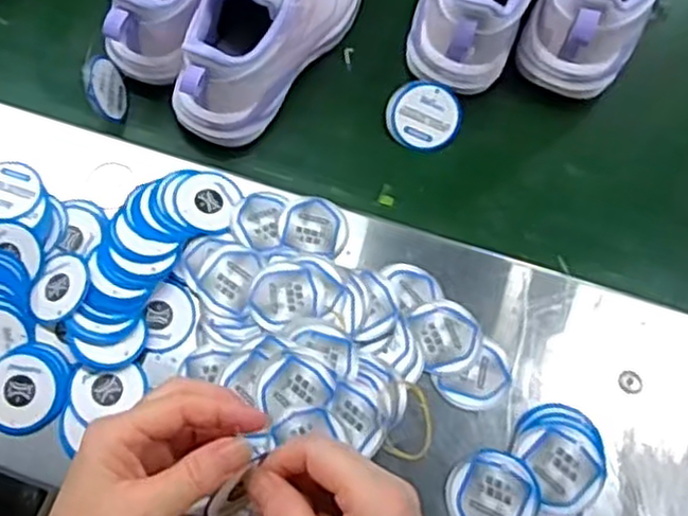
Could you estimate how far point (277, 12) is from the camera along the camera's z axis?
51.0 cm

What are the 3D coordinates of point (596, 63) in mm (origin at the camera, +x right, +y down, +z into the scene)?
(169, -138, 577)

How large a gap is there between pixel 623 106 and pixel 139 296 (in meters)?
0.383

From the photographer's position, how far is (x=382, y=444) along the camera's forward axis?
468mm

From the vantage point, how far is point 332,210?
527 millimetres

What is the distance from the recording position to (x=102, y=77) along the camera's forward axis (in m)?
0.531

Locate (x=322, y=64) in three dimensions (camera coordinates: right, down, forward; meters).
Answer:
(-0.021, -0.152, 0.602)

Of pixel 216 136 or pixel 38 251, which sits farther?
pixel 216 136

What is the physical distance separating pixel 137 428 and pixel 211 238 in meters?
0.174

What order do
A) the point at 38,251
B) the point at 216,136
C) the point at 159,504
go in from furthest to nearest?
the point at 216,136, the point at 38,251, the point at 159,504

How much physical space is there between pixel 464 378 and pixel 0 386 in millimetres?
288

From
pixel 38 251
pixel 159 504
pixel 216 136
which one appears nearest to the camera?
pixel 159 504

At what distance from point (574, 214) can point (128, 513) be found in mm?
391

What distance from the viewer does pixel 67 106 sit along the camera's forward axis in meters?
0.556

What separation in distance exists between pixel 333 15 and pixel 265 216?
0.170 metres

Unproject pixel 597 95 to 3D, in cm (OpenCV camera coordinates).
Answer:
(17.9, -12.1, 60.9)

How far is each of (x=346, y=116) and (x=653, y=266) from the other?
24.2cm

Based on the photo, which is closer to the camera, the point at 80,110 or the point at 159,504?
the point at 159,504

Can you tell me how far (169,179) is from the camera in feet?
1.683

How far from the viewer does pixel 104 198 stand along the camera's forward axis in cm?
50.3

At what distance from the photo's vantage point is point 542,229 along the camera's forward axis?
22.97 inches

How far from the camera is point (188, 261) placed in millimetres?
495
